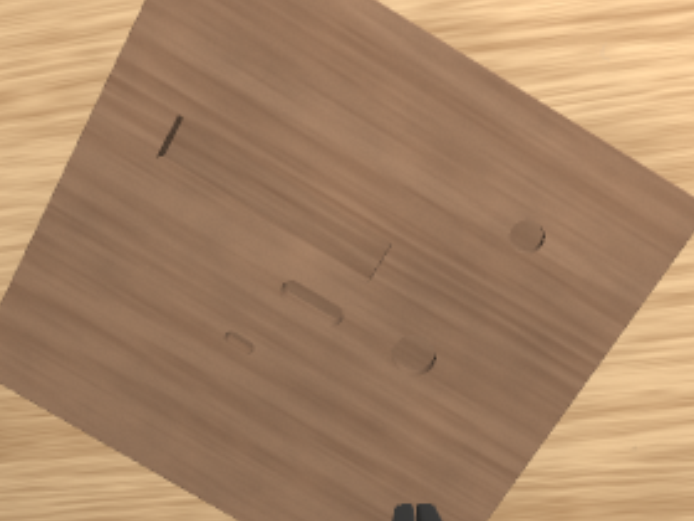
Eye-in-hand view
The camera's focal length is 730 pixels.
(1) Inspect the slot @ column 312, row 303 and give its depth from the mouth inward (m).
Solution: 0.01 m
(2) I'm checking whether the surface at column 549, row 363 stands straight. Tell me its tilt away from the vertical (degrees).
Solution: 90°
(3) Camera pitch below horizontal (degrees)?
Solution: 76°
